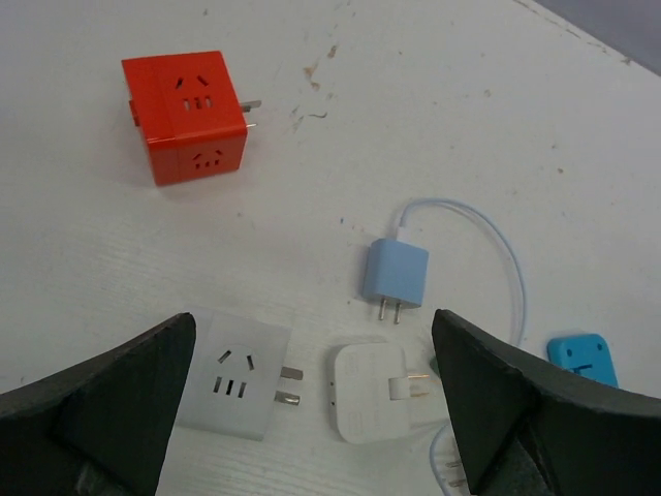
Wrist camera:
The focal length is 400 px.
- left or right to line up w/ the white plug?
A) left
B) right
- B
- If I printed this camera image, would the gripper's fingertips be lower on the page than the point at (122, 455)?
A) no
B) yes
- A
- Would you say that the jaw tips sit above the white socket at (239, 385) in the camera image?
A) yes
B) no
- A
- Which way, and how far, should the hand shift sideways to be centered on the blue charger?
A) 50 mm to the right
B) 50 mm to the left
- A
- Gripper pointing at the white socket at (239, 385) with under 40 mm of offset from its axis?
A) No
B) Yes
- A
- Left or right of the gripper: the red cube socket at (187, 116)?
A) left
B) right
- A
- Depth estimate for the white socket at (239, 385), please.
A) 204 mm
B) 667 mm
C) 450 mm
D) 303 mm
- A
